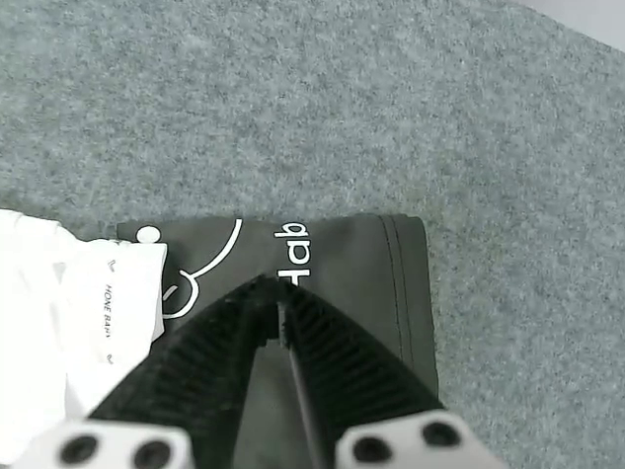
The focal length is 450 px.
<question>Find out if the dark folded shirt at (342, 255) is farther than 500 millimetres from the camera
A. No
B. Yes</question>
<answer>A</answer>
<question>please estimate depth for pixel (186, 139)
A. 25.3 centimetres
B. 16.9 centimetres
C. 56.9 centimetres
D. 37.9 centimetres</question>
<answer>A</answer>
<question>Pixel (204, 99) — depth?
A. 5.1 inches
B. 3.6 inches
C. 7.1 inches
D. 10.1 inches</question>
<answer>D</answer>
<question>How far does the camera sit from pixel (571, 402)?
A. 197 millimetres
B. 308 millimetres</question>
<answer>B</answer>
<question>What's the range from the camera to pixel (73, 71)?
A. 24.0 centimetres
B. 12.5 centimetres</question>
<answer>A</answer>
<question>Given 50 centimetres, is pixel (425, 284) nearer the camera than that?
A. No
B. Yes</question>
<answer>B</answer>
